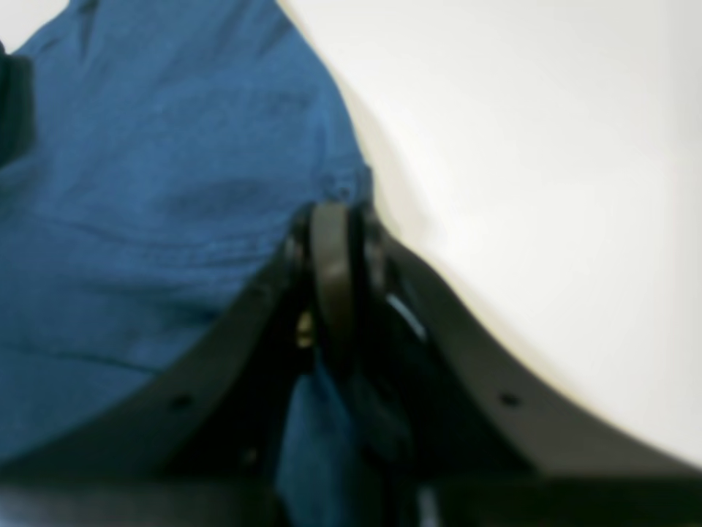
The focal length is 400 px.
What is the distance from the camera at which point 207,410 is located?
55mm

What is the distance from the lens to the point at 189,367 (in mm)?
64

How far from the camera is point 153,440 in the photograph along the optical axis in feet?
0.161

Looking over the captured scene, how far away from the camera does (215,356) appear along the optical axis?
6.7 centimetres

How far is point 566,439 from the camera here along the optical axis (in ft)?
0.164

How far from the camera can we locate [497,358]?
2.61 inches

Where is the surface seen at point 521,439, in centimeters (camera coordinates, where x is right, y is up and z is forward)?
(2.1, -2.2, 5.0)

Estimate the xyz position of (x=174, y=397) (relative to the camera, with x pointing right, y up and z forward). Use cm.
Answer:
(-2.5, -1.9, 5.7)

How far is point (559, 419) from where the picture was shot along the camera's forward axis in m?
0.054

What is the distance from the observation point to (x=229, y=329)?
2.89 inches

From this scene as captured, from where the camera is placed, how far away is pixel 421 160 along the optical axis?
0.138 meters
